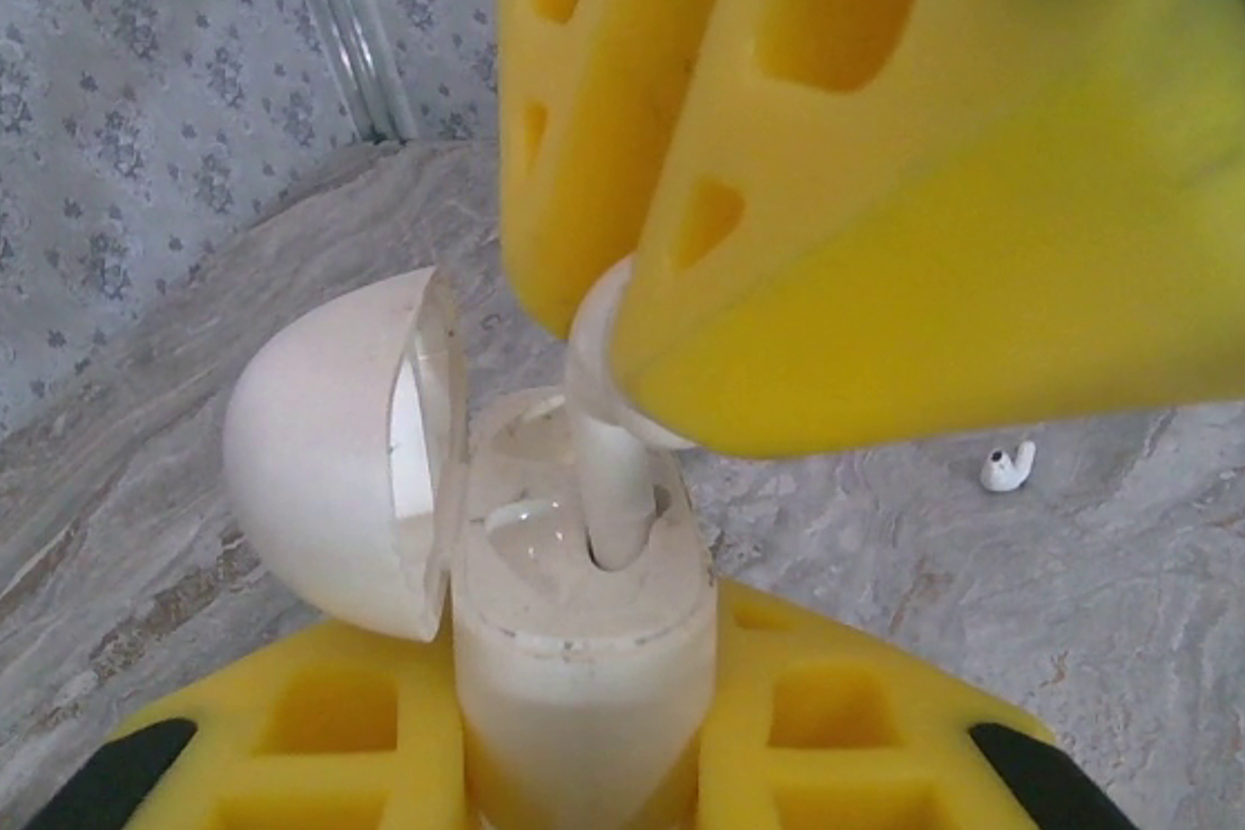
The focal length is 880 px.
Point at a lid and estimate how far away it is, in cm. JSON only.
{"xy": [344, 427], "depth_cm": 5.9}
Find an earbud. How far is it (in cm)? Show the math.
Location: (1005, 471)
Opposite edges: (979, 476), (1031, 462)
Size in the image = √((1031 − 979)² + (476 − 462)²) = 54 px
Actual size ≈ 2.2 cm
Depth = focal length × actual size ÷ size in the image = 880 × 2.2 ÷ 54 = 35.9 cm
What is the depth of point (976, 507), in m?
0.343
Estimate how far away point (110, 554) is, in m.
0.421
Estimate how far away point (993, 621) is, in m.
0.303
